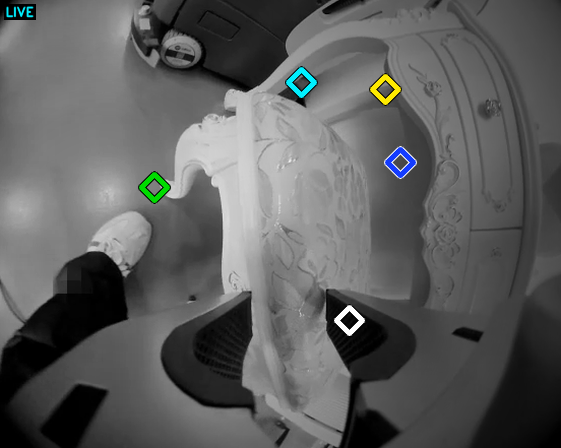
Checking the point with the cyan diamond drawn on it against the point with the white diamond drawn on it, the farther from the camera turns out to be the point with the cyan diamond drawn on it.
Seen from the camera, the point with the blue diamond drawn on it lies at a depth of 0.476 m.
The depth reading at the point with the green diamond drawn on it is 0.351 m.
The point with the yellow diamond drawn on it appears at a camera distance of 0.402 m.
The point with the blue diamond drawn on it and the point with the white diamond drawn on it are 0.672 m apart.
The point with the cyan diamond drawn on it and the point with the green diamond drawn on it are 0.739 m apart.
